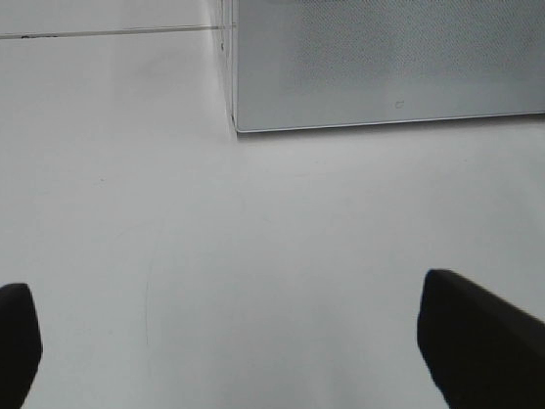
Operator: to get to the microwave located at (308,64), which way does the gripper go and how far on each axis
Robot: 7.9 centimeters right, 4.2 centimeters up, 37.4 centimeters forward
